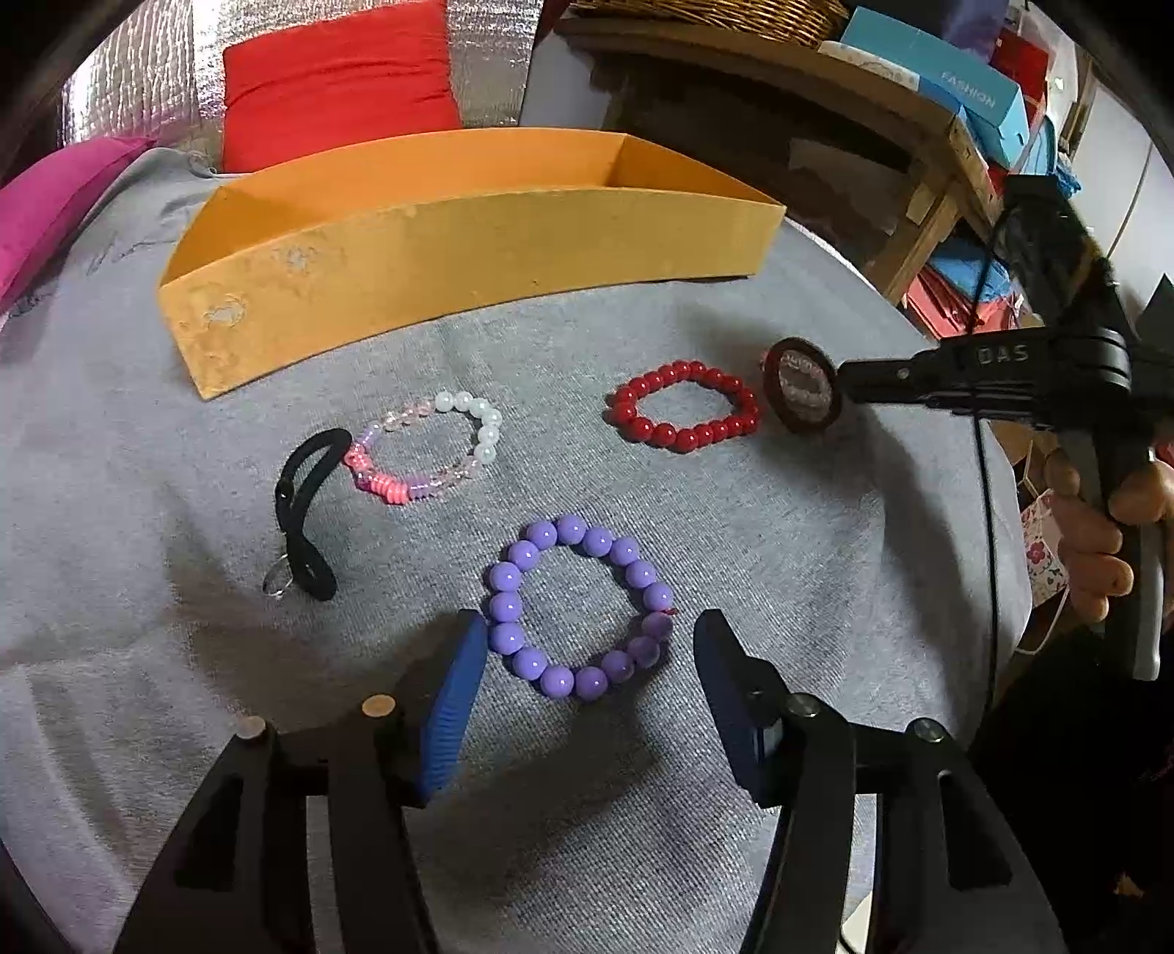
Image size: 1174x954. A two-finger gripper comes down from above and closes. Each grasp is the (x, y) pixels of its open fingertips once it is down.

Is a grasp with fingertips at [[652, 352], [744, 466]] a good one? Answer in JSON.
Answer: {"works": true}

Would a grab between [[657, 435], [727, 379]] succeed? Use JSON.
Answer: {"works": false, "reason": "finger_hits_object"}

